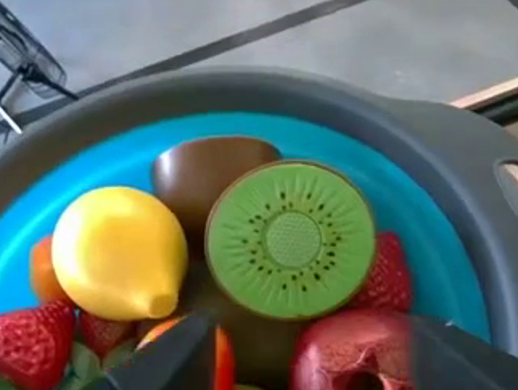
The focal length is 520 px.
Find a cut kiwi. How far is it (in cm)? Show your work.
Location: (291, 236)
Opposite edges: (206, 240), (374, 240)
Size in the image = 374 - 206 = 168 px
True size: about 5.1 cm
Distance = focal length * true size / size in the image = 520 * 5.1 / 168 = 15.8 cm
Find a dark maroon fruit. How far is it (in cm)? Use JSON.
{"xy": [359, 389], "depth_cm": 14.1}
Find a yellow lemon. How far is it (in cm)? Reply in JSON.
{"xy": [118, 253], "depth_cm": 15.6}
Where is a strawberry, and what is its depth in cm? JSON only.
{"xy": [26, 347], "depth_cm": 16.4}
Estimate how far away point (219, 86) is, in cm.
20.6
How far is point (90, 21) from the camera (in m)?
2.036
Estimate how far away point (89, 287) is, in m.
0.157
